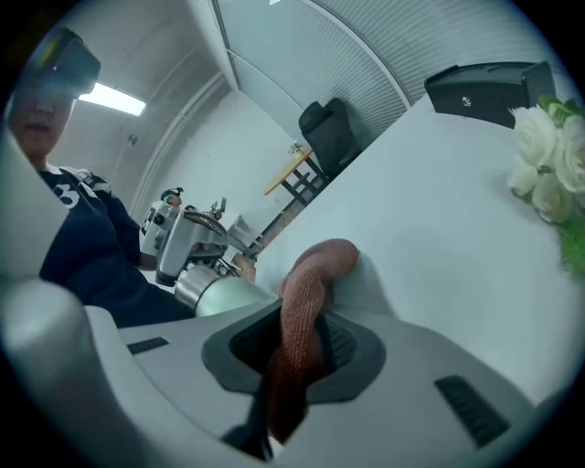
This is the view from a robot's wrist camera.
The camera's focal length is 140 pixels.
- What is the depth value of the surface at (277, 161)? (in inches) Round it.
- 94 inches
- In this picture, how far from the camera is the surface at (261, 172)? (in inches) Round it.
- 95 inches
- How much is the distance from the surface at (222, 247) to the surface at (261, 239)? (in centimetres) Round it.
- 272 centimetres
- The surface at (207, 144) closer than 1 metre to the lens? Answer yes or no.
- No
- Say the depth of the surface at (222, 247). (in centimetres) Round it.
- 18 centimetres
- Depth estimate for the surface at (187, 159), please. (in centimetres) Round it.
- 212 centimetres
